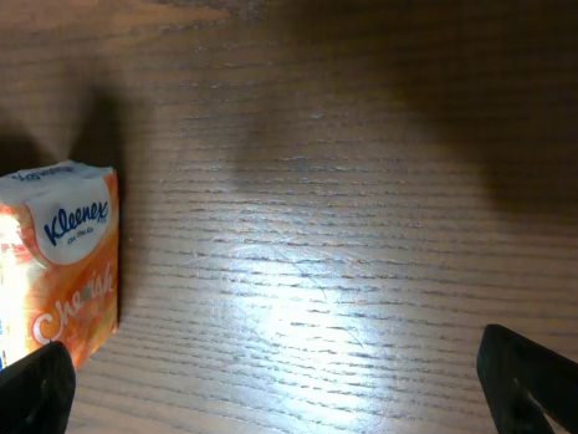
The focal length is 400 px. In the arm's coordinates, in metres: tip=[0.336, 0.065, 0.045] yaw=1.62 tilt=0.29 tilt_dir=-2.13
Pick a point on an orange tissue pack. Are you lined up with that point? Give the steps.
Orange tissue pack: at (35, 217)
Going straight down, the gripper lands at: (303, 277)
Error right in the image ≈ -0.073 m
Error up in the image ≈ 0.029 m
Image right, in the arm's axes = (cos(yaw), sin(yaw)) = (cos(1.62), sin(1.62)) = (-0.049, 0.999)
Image up, in the arm's axes = (-sin(yaw), cos(yaw)) = (-0.999, -0.049)
Move = error right * image right + error up * image up = -0.073 * (-0.049, 0.999) + 0.029 * (-0.999, -0.049) = (-0.025, -0.074) m
Goal = tip + move = (0.336, 0.065) + (-0.025, -0.074) = (0.311, -0.009) m
Length of the move = sqrt((-0.025)^2 + (-0.074)^2) = 0.078 m
Lined up (within 0.02 m)? 0.078 >= 0.02, so no
